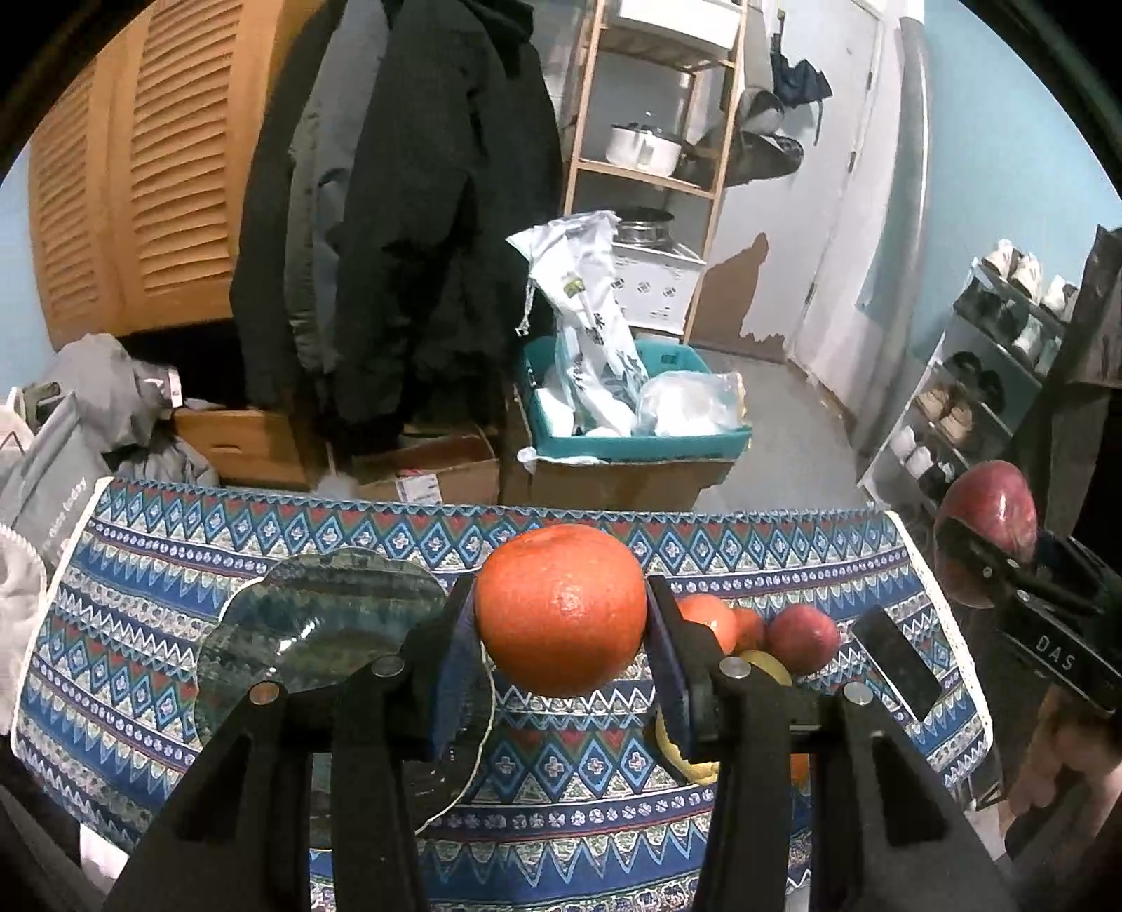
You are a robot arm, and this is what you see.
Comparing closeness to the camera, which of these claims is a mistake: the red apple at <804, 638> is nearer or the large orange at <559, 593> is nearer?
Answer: The red apple is nearer
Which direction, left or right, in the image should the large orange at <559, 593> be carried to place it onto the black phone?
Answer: Right
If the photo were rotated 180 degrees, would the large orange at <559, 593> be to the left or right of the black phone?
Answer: Right
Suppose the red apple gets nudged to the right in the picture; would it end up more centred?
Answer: No
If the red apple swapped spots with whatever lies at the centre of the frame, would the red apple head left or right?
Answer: Left
